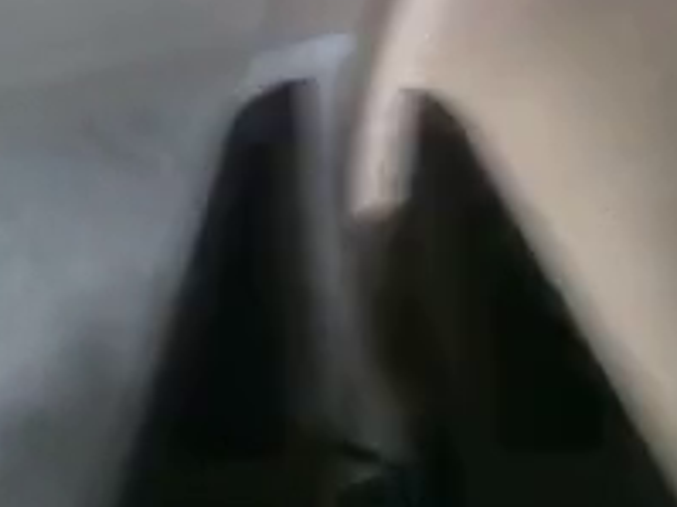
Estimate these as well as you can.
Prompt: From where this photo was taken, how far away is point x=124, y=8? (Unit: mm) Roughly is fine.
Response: 436 millimeters

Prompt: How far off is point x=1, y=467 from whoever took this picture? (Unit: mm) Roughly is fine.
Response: 710 millimeters

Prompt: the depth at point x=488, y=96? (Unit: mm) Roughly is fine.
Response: 157 millimeters

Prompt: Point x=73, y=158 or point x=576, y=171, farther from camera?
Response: point x=73, y=158

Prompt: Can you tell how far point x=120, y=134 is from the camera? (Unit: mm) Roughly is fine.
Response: 756 millimeters

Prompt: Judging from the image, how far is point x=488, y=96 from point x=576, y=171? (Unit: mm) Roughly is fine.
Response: 19 millimeters

